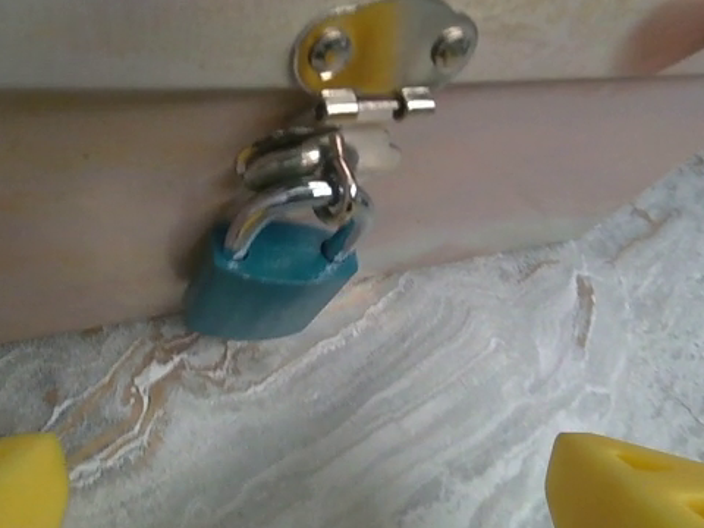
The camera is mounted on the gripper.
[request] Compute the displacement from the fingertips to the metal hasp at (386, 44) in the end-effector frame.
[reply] right 8 millimetres, up 65 millimetres and back 3 millimetres
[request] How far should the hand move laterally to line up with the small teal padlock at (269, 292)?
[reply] left 6 millimetres
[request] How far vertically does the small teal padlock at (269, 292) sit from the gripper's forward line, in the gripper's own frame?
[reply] up 24 millimetres
